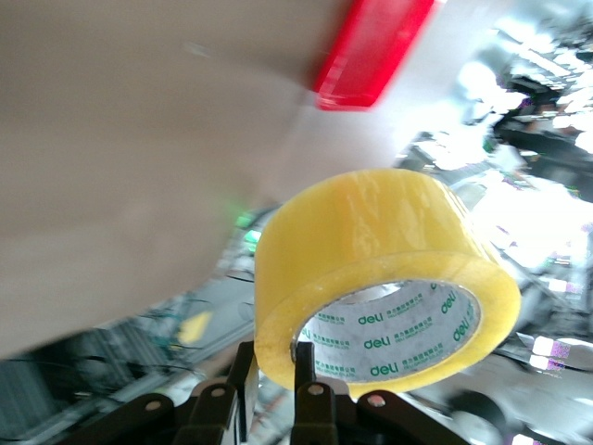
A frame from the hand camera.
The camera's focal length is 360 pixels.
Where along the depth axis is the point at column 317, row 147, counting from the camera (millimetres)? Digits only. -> 924
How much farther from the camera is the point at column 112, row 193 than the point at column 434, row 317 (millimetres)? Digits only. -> 380
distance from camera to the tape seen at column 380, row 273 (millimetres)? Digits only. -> 116
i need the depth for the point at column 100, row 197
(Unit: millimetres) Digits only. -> 549
